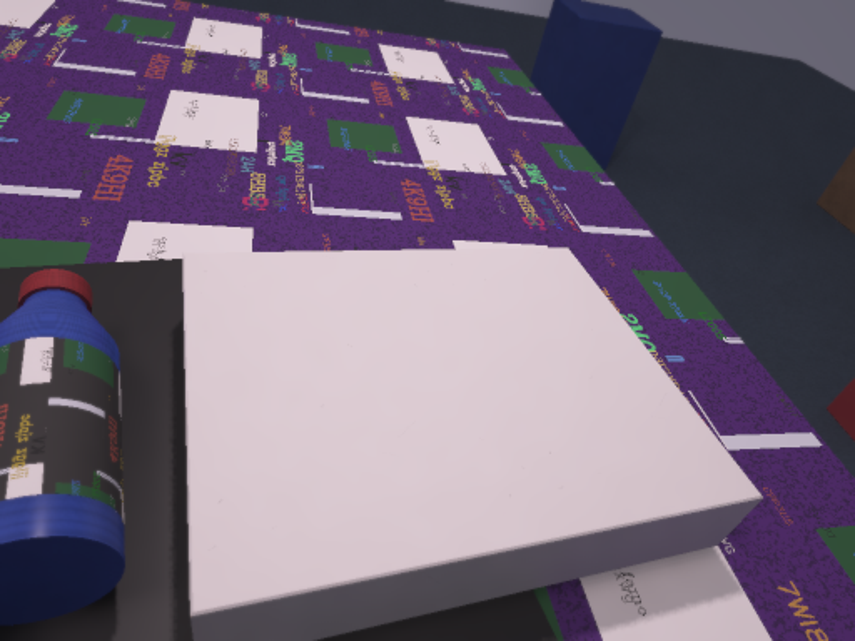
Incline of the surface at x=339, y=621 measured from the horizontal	90 deg
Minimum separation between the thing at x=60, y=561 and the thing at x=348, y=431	21 millimeters
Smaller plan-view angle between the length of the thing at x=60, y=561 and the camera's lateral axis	69 deg
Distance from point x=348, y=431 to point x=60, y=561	104 millimeters
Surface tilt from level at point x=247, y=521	0 deg
